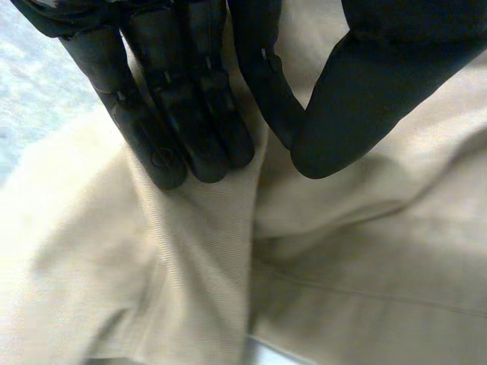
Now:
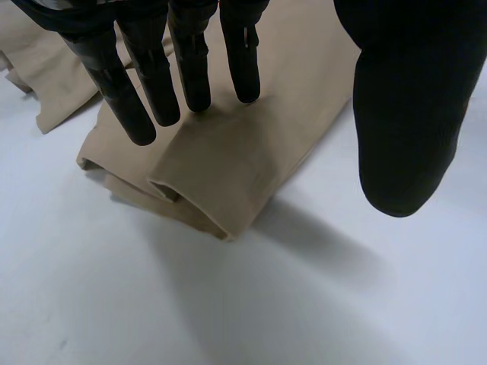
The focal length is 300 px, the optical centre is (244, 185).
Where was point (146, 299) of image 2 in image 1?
out of view
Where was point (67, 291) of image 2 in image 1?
out of view
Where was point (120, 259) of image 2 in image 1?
out of view
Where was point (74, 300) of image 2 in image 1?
out of view
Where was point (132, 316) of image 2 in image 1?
out of view
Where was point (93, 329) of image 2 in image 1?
out of view
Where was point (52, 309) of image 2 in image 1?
out of view
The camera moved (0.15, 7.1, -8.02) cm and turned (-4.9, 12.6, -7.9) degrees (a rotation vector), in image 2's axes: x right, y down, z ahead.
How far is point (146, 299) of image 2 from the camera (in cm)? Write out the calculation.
Match in image 1: out of view, so can't triangulate
Depth: about 16.1 cm
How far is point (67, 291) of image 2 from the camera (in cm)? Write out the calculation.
Match in image 1: out of view, so can't triangulate
Depth: about 17.1 cm
